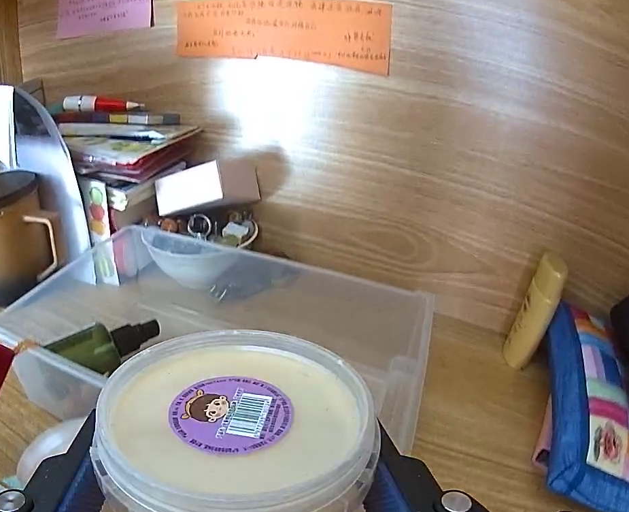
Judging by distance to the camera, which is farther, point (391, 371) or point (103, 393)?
point (391, 371)

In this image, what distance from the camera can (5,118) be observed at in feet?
0.842

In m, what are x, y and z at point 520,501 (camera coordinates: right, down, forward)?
(0.153, 0.158, 0.231)

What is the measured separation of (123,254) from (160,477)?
31.1 centimetres

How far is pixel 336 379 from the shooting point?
10.6cm

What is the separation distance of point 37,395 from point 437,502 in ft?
0.886

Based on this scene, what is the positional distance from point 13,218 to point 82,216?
0.221 ft

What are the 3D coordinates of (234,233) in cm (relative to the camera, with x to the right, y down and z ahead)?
(-7.2, -2.1, 38.1)

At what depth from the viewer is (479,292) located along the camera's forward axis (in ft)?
1.271

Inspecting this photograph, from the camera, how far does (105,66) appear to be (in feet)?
1.351

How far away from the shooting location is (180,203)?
0.366 m

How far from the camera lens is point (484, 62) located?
1.001 feet

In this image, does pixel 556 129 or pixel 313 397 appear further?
pixel 556 129

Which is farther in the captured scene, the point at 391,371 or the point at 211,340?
the point at 391,371

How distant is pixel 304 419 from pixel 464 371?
29.1cm

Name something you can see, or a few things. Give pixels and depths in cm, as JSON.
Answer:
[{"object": "yellow tube", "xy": [532, 314], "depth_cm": 32.5}, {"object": "bin", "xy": [403, 338], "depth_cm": 30.8}]

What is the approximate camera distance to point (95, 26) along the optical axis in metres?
0.388

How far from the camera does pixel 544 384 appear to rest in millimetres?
337
